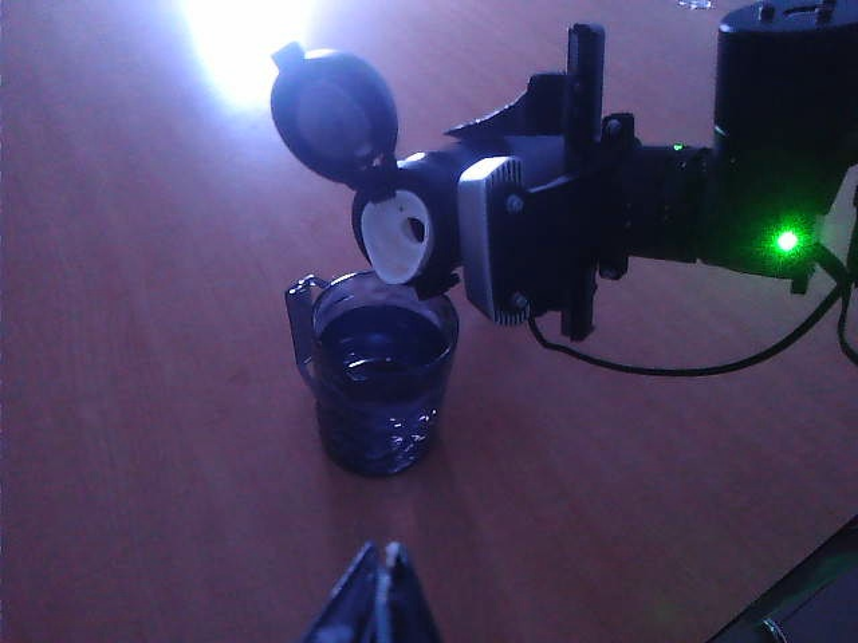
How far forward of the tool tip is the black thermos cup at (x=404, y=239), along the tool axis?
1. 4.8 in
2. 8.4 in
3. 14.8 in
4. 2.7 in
2
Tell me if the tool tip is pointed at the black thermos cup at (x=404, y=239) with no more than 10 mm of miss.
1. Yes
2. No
2
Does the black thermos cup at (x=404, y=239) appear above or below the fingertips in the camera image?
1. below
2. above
2
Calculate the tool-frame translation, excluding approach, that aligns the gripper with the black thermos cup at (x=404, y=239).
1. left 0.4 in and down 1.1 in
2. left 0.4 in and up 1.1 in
1
